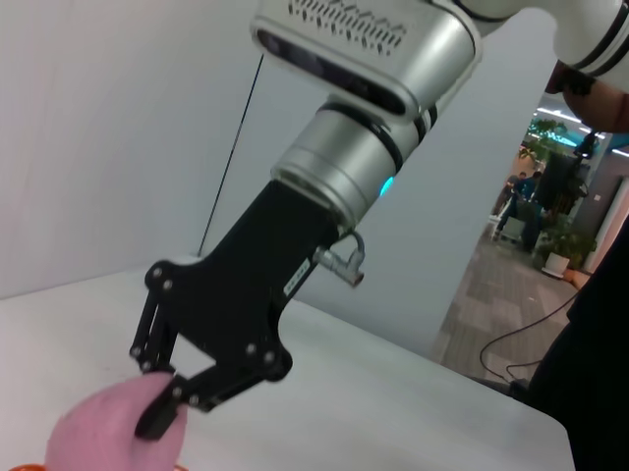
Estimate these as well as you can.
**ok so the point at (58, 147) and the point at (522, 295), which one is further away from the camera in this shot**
point at (522, 295)

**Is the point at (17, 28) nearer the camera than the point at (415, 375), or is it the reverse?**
point at (17, 28)

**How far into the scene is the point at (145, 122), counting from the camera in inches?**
26.4

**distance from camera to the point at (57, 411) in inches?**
17.4

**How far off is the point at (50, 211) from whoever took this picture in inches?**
23.1

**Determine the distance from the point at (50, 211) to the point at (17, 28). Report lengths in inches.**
7.2

